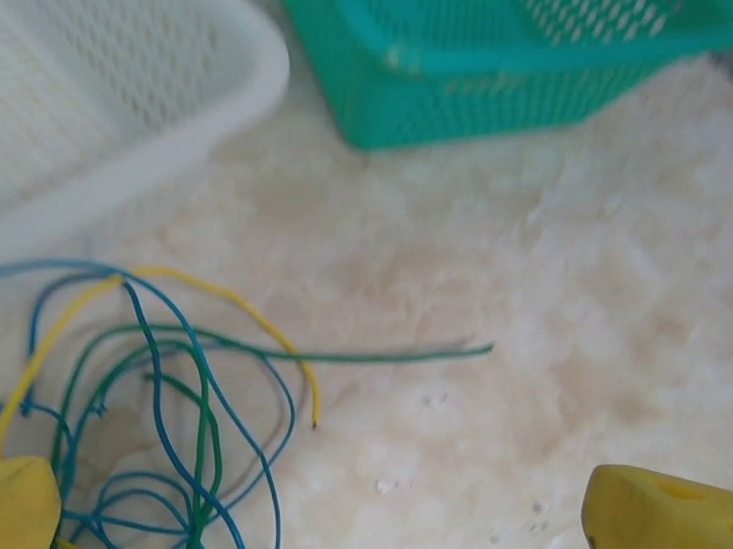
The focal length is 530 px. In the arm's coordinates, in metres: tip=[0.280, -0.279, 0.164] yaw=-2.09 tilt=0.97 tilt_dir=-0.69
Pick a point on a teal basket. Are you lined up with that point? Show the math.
Teal basket: pixel (426, 53)
Where the gripper would land if lowered straight down: (235, 538)
Gap right in the picture ≈ 0.057 m
Gap up in the picture ≈ 0.187 m
Picture right, in the arm's axes = (cos(yaw), sin(yaw)) = (cos(-2.09), sin(-2.09)) = (-0.496, -0.868)
Picture up, in the arm's axes = (-sin(yaw), cos(yaw)) = (0.868, -0.496)
Move = gap right × picture right + gap up × picture up = 0.057 × (-0.496, -0.868) + 0.187 × (0.868, -0.496) = (0.134, -0.142) m
Target = tip + move = (0.280, -0.279) + (0.134, -0.142) = (0.414, -0.421) m
Distance to move = √(0.134² + (-0.142)²) = 0.195 m
Lined up (within 0.02 m)? 0.195 ≥ 0.02, so no
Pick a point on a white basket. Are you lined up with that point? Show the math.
White basket: pixel (69, 93)
Where the gripper would land if lowered straight down: (235, 538)
Gap right in the picture ≈ -0.114 m
Gap up in the picture ≈ 0.228 m
Picture right, in the arm's axes = (cos(yaw), sin(yaw)) = (cos(-2.09), sin(-2.09)) = (-0.496, -0.868)
Picture up, in the arm's axes = (-sin(yaw), cos(yaw)) = (0.868, -0.496)
Move = gap right × picture right + gap up × picture up = -0.114 × (-0.496, -0.868) + 0.228 × (0.868, -0.496) = (0.254, -0.014) m
Target = tip + move = (0.280, -0.279) + (0.254, -0.014) = (0.534, -0.293) m
Distance to move = √(0.254² + (-0.014)²) = 0.254 m
Lined up (within 0.02 m)? 0.254 ≥ 0.02, so no
